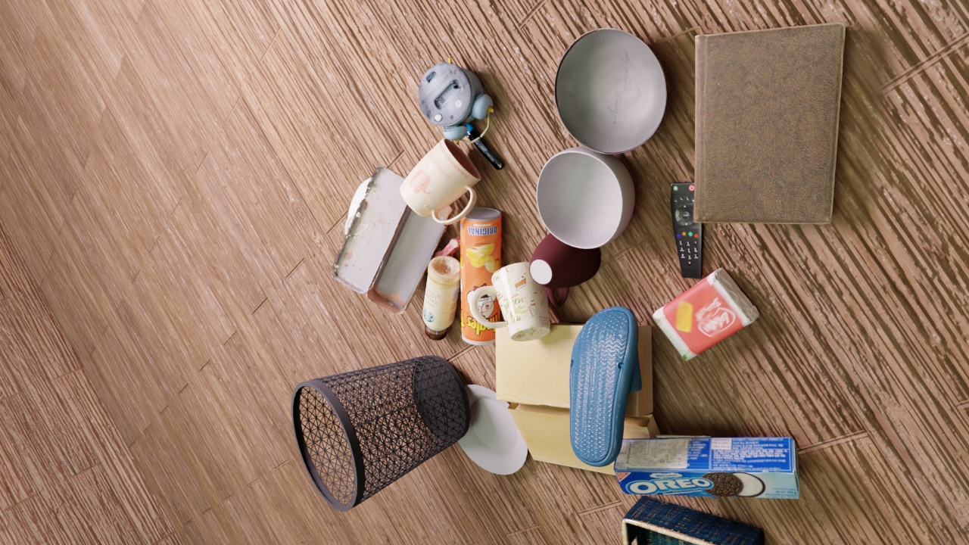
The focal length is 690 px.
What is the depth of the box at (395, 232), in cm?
114.0
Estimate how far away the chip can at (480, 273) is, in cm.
109.1
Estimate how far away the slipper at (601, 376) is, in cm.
92.8
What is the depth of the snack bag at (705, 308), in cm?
88.8
